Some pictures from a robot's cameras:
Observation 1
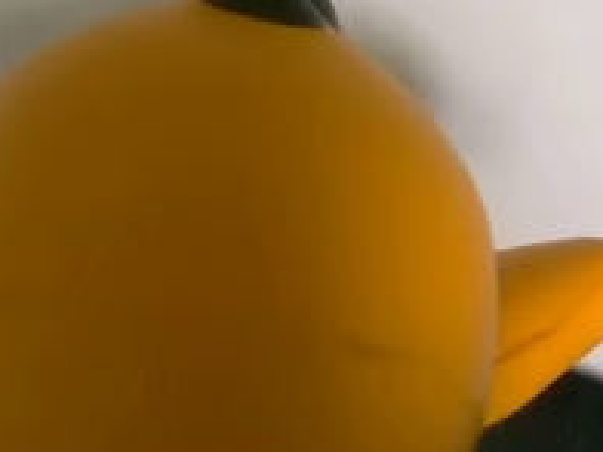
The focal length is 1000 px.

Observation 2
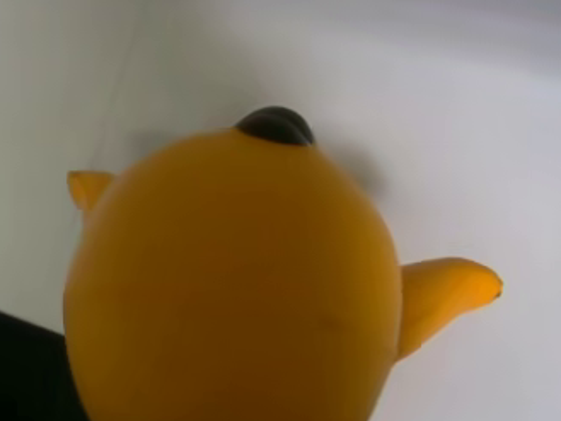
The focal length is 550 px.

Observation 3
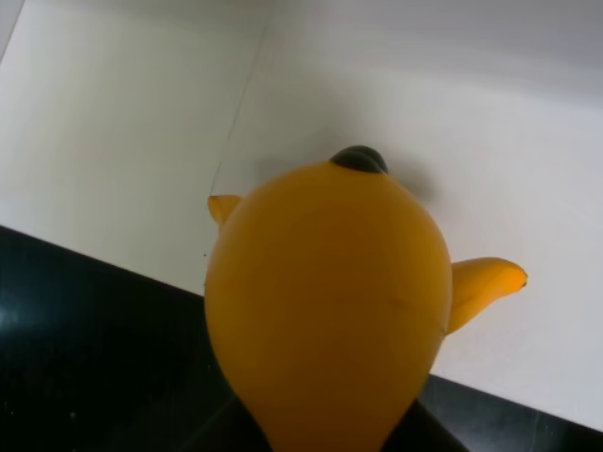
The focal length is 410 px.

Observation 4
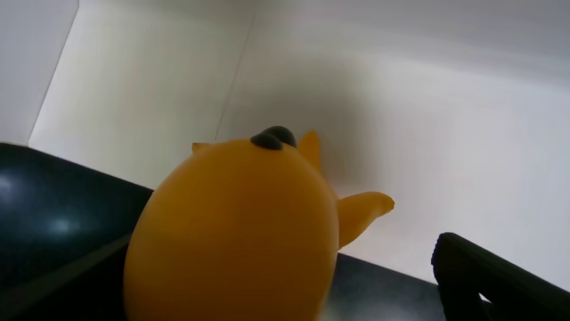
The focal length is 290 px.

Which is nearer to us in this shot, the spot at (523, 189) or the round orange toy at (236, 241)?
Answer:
round orange toy at (236, 241)
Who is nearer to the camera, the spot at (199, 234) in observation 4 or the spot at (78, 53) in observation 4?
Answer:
spot at (199, 234) in observation 4
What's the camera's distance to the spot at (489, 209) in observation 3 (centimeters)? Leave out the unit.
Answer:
18.3
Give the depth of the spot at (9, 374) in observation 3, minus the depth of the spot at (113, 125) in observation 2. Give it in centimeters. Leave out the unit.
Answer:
11.0
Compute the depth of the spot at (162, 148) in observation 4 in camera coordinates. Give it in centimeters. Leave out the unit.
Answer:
21.7
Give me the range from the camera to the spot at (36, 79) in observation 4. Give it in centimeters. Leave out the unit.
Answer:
24.6
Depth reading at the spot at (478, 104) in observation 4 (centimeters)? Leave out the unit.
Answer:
18.0
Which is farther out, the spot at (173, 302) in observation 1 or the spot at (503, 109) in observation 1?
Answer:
spot at (503, 109) in observation 1
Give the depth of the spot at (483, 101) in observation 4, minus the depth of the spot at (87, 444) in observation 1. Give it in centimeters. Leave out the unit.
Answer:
10.9
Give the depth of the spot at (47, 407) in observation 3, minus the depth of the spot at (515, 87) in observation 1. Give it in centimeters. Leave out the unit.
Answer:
10.4
